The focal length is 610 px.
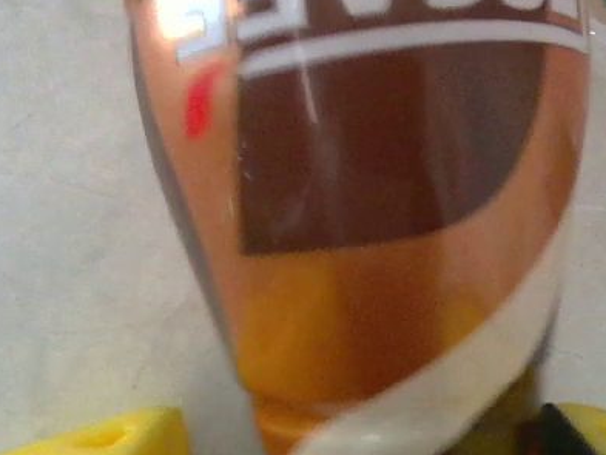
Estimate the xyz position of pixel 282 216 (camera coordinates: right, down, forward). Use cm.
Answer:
(-0.2, -0.1, 5.8)

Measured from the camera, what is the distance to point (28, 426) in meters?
0.10

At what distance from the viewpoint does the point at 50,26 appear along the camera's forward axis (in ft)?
0.35

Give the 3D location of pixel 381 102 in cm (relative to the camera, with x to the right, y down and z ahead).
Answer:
(0.7, -1.1, 5.4)

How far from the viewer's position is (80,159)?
0.10 meters

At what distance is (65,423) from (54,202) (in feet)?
0.11

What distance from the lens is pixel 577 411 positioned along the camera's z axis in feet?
0.27

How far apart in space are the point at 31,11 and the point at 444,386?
93mm

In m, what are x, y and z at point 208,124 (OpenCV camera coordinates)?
(-0.009, -0.010, 0.059)

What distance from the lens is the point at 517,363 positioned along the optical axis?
62 millimetres

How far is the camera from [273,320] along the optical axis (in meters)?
0.06

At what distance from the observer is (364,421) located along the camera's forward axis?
0.204 feet

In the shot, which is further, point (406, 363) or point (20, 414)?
point (20, 414)

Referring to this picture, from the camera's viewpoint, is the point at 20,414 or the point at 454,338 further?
the point at 20,414

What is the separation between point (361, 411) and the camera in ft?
0.20

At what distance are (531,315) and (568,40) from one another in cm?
2.8

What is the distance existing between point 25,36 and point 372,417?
0.286 feet

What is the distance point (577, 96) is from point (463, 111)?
1.6cm

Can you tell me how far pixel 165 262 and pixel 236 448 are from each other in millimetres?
32

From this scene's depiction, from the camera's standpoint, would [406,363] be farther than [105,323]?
No

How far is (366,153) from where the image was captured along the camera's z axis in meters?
0.06
